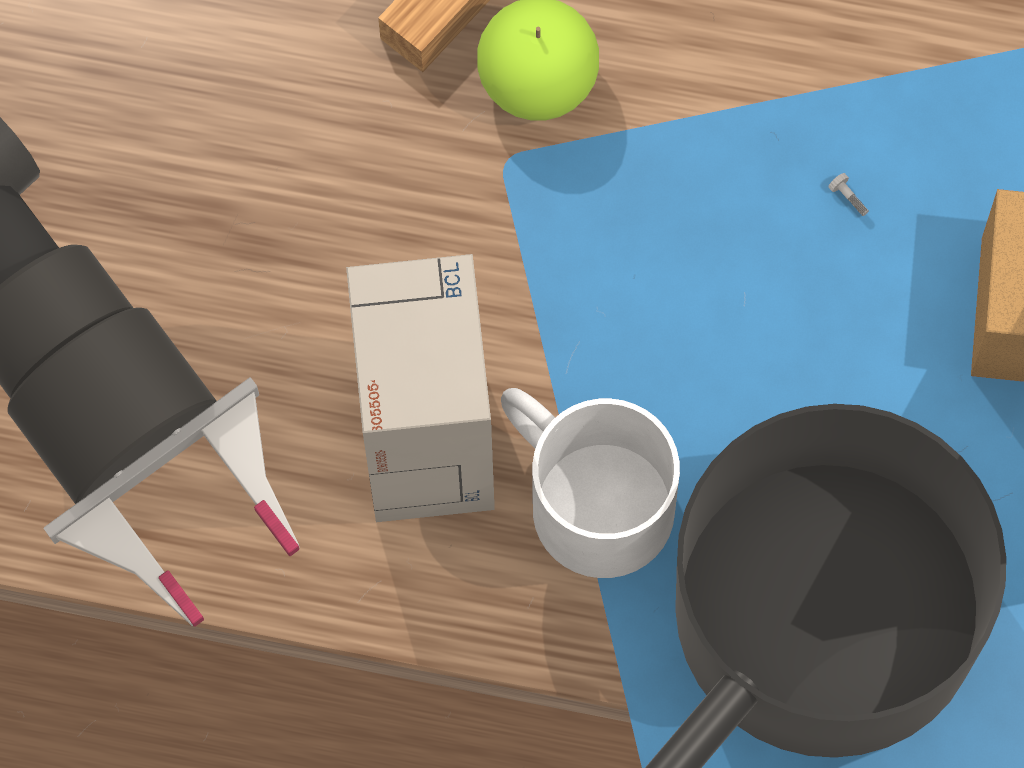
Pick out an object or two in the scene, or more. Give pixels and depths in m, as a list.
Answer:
- bolt (847, 192): 2.085 m
- box (422, 387): 1.889 m

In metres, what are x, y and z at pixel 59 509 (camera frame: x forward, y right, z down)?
(2.039, -0.247, 0.068)

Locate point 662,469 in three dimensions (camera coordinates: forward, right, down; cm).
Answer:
(202.3, 8.1, 4.6)

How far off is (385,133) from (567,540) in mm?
279

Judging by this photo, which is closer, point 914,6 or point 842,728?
point 842,728

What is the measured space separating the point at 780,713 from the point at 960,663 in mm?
137

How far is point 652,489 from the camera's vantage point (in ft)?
6.680

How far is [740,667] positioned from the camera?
2.004m

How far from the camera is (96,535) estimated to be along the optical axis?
1772 mm

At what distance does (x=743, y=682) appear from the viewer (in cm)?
190.8

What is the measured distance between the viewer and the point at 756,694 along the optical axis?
1.906 m

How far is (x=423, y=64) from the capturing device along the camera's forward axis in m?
2.110

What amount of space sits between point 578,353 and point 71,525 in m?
0.391

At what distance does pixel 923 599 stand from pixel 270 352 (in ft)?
1.257

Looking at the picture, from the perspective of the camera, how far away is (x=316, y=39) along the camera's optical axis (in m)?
2.126

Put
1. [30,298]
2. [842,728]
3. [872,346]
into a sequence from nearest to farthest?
[30,298]
[842,728]
[872,346]

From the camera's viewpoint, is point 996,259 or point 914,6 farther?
point 914,6

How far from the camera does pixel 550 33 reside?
2.058 metres
